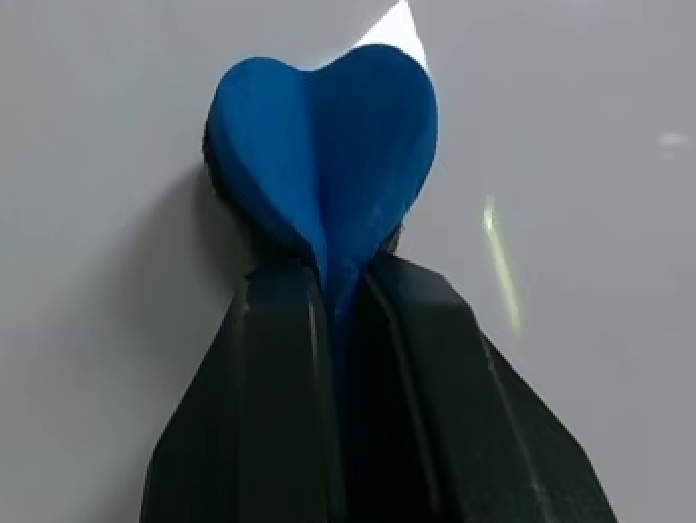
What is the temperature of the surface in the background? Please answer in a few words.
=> It cannot be determined from the photo.
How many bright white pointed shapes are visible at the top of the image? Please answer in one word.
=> One
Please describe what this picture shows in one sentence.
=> A black gripper with blue tips pressed together in a heart-like shape is seen against a smooth, glossy, pale grey surface.
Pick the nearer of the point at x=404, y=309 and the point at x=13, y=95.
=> The point at x=404, y=309.
